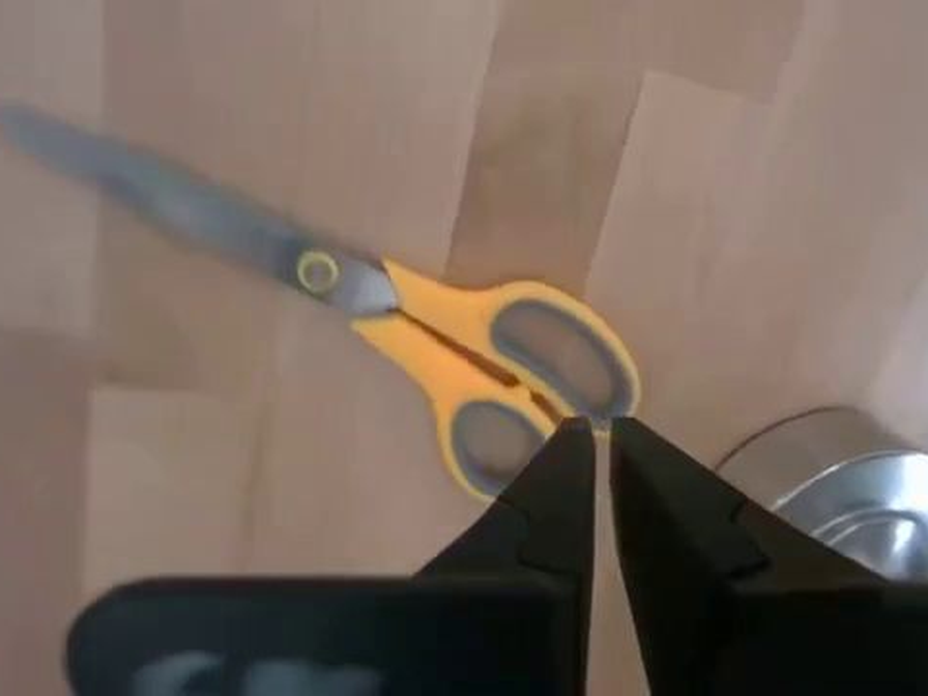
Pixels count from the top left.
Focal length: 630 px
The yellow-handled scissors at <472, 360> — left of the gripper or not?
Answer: yes
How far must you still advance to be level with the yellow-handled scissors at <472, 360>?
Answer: 9 cm
